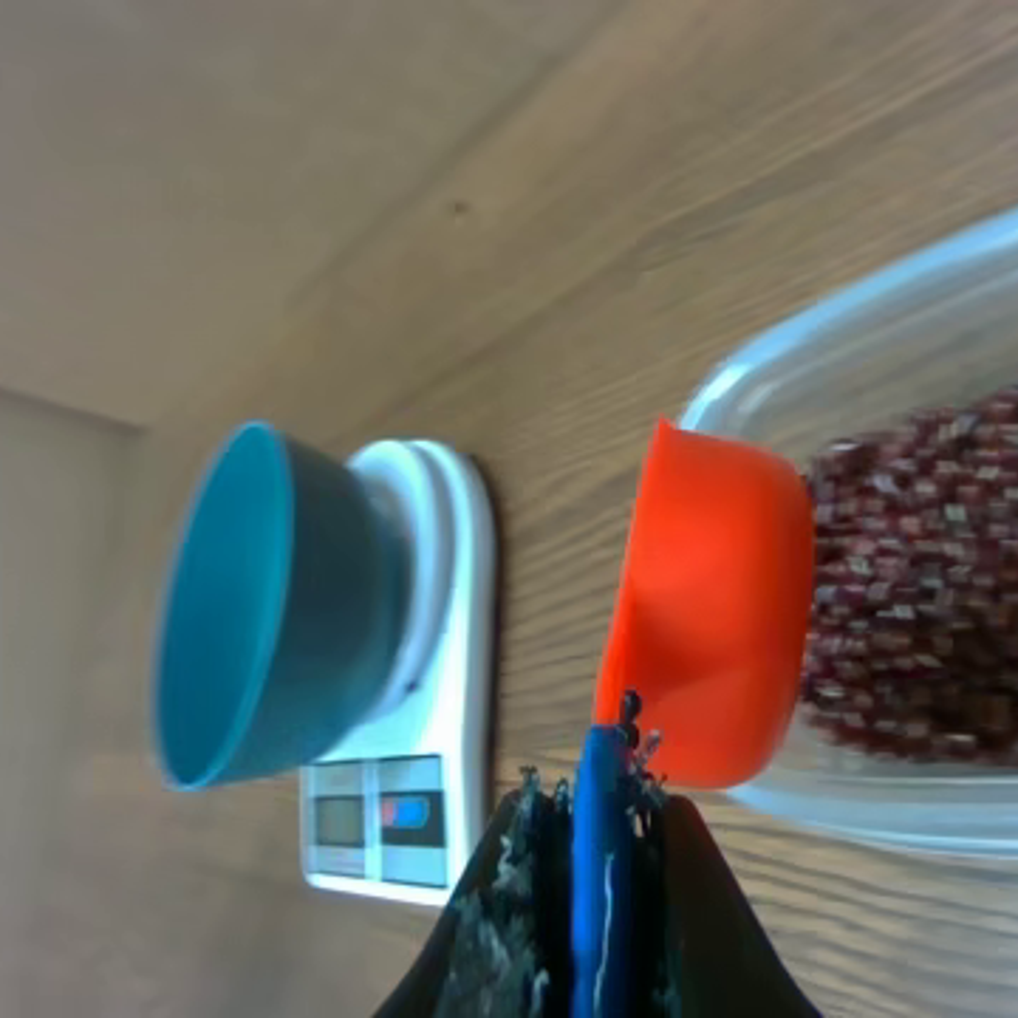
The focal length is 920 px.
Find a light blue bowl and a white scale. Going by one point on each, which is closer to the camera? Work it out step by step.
Light blue bowl: pixel (281, 623), depth: about 35.2 cm
White scale: pixel (394, 790), depth: about 42.2 cm
Depths: 35.2 < 42.2
Closer to the camera: light blue bowl
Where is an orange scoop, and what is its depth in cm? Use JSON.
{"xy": [714, 595], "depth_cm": 13.7}
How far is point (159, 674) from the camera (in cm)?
46.2
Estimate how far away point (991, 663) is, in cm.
21.4
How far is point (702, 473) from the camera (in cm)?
14.7
